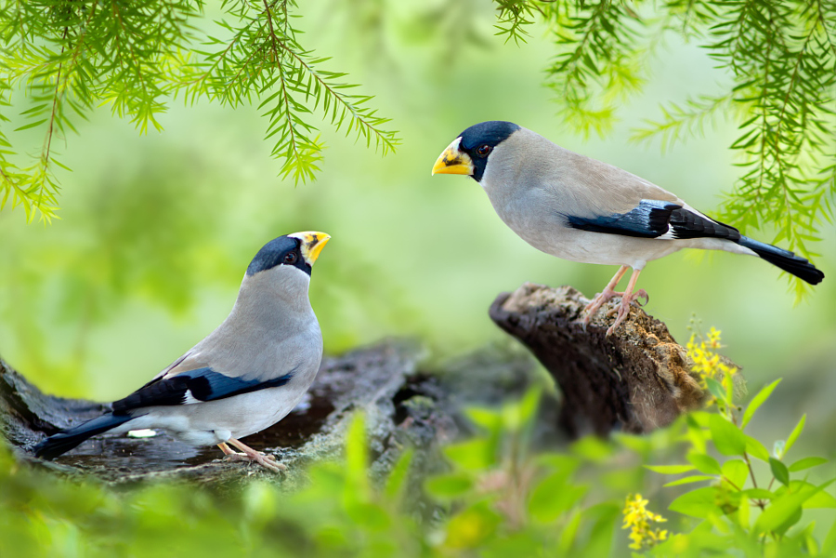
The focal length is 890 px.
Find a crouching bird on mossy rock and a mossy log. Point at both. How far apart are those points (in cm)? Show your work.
Crouching bird on mossy rock: at (592, 207), depth ≈ 50.0 cm
Mossy log: at (601, 361), depth ≈ 51.1 cm
Offset across the image ≈ 8.7 cm
Depth offset = 51.1 − 50.0 = 1.1 cm
Total distance = √(offset across the image² + depth offset²) = √(8.7² + 1.1²) = 8.8 cm
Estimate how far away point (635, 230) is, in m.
0.492
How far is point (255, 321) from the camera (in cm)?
50.6
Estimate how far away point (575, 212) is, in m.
0.500
